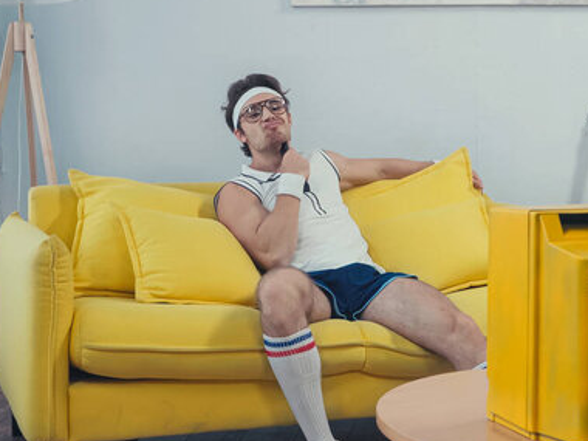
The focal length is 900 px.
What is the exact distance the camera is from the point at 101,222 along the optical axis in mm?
2557

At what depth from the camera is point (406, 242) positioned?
8.75 feet

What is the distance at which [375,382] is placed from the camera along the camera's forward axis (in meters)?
2.29

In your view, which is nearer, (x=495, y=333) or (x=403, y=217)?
(x=495, y=333)

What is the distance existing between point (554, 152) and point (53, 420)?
6.85 feet

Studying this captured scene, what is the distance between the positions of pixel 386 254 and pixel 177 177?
1.05 meters

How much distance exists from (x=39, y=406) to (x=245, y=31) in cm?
173

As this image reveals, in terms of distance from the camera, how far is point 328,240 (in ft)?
8.46

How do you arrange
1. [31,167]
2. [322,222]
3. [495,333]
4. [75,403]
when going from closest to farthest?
[495,333], [75,403], [322,222], [31,167]

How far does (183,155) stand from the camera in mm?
3398

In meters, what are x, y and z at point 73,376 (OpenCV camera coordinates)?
(-0.53, 0.38, 2.20)

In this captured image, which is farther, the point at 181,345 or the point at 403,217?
the point at 403,217

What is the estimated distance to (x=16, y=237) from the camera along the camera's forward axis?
2345mm

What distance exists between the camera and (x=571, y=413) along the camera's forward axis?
3.80 ft

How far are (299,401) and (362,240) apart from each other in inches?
26.9

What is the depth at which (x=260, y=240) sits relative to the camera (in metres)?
2.51

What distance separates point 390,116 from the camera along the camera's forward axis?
3.35 metres

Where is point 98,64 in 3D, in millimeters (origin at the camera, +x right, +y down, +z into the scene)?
(-733, -586, 3384)

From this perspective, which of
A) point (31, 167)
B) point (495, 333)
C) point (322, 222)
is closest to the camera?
point (495, 333)

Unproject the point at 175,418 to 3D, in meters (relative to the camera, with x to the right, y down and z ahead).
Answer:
(-0.29, 0.48, 2.20)

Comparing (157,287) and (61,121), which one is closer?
(157,287)

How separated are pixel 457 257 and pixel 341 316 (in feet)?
1.51

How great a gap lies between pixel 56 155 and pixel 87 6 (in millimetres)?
568
